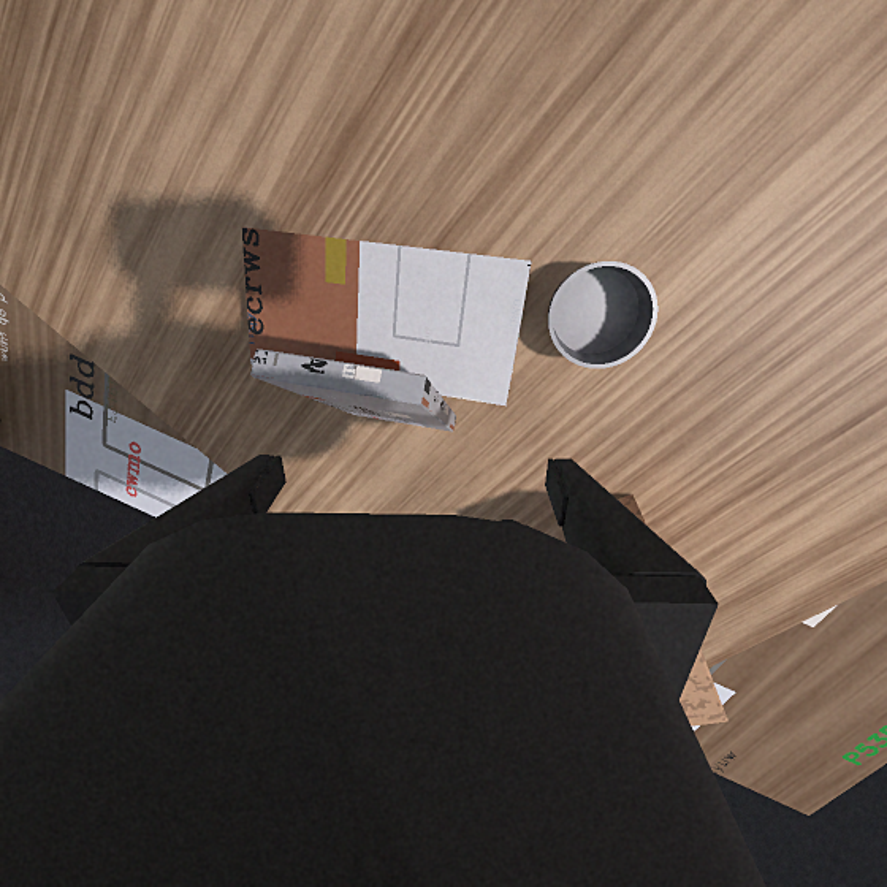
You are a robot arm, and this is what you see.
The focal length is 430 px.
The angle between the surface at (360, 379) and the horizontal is 25 deg.
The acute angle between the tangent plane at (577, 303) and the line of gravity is 90 deg.
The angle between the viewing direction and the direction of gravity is 24 deg.
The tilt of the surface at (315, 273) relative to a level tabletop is 0 deg.
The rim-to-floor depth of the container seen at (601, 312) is 1.9cm.
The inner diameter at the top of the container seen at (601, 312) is 3.3cm.
